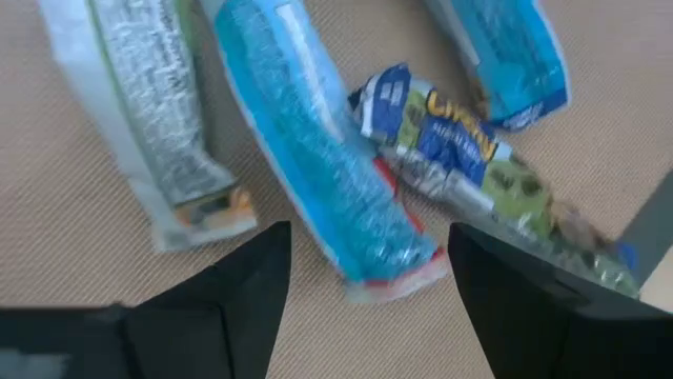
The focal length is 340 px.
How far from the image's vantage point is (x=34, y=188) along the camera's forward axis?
111mm

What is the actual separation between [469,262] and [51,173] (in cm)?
13.5

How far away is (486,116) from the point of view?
130 millimetres

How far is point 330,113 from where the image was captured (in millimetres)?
104

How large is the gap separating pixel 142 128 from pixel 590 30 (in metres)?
0.187

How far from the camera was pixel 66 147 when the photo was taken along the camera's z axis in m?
0.112

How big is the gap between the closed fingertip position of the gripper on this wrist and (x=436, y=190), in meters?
0.031

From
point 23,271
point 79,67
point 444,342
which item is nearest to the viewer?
point 79,67

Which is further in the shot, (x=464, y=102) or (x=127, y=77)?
(x=464, y=102)

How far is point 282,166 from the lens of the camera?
0.099 m

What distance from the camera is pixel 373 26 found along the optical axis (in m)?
0.132

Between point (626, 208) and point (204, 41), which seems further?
point (626, 208)

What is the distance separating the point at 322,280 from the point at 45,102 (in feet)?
0.370

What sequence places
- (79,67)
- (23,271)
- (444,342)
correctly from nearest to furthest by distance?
(79,67)
(23,271)
(444,342)

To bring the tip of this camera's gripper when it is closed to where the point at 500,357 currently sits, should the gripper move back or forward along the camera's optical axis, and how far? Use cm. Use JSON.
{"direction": "back", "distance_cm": 3.1}

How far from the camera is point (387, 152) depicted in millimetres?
112

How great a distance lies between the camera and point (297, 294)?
13.0 cm

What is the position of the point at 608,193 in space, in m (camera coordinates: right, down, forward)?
(0.127, 0.003, 0.157)

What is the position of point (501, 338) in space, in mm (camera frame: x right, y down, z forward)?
(38, 35, 77)

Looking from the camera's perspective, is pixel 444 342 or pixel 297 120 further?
pixel 444 342

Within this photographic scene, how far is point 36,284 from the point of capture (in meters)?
0.112

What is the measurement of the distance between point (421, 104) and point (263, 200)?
66mm

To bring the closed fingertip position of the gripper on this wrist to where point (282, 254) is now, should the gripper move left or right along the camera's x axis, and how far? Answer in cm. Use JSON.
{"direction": "left", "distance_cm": 2.6}

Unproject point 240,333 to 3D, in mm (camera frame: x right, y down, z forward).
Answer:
(-19, 30, 68)

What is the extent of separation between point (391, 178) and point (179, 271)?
8.2 cm

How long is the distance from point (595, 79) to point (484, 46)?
76mm

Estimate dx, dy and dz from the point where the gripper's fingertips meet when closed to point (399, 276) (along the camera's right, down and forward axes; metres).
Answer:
(0.010, 0.011, 0.001)
